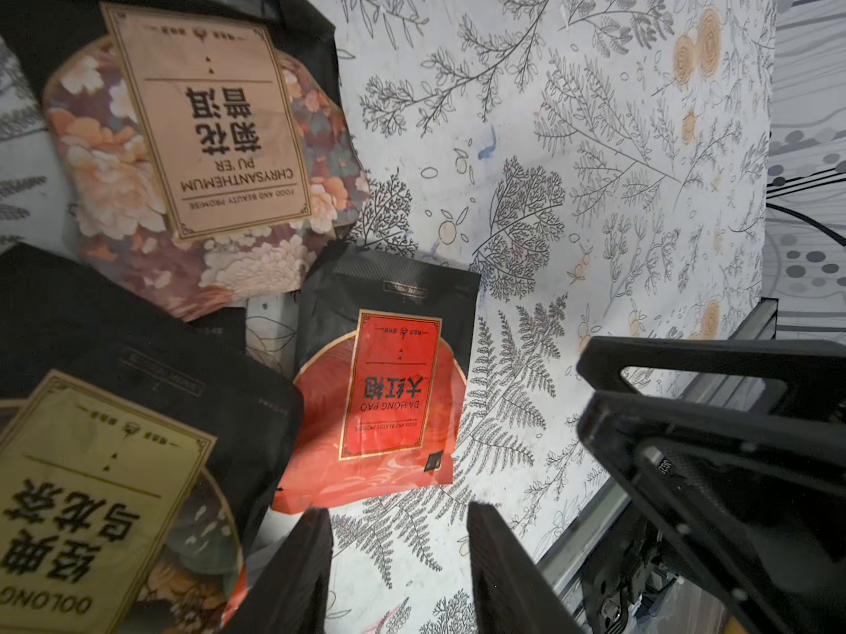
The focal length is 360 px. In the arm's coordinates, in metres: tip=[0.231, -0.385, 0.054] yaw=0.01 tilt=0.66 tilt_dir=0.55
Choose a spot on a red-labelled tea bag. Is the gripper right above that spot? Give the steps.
Red-labelled tea bag: pixel (386, 406)
Going straight down, the gripper lands at: (337, 460)
Gap right in the image ≈ 0.020 m
Gap up in the image ≈ 0.014 m
Image right, in the arm's axes = (cos(yaw), sin(yaw)) = (cos(0.01), sin(0.01)) = (1.000, 0.010)
Image up, in the arm's axes = (-sin(yaw), cos(yaw)) = (-0.010, 1.000)
Move = gap right * image right + gap up * image up = 0.020 * (1.000, 0.010) + 0.014 * (-0.010, 1.000) = (0.020, 0.014) m
New position = tip + move = (0.231, -0.385) + (0.020, 0.014) = (0.251, -0.371) m
Distance to move = sqrt(0.020^2 + 0.014^2) = 0.024 m
Lined up (within 0.02 m)? 0.024 >= 0.02, so no
